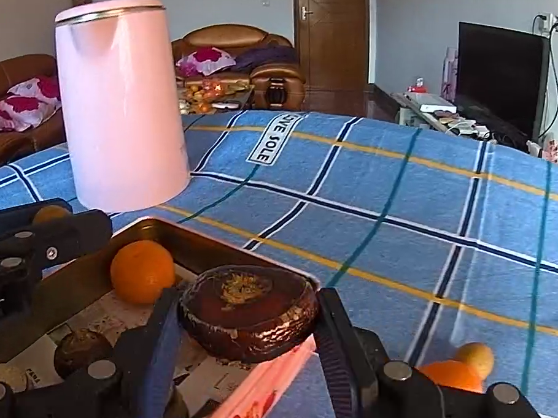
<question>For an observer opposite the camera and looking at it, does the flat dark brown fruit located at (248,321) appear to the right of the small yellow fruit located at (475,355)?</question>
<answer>Yes.</answer>
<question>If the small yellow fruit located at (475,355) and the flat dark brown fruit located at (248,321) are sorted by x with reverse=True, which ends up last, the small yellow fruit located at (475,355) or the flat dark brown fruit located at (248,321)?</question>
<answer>The flat dark brown fruit.</answer>
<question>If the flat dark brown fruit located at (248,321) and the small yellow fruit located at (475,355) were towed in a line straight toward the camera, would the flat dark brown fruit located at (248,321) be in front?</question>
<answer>Yes.</answer>
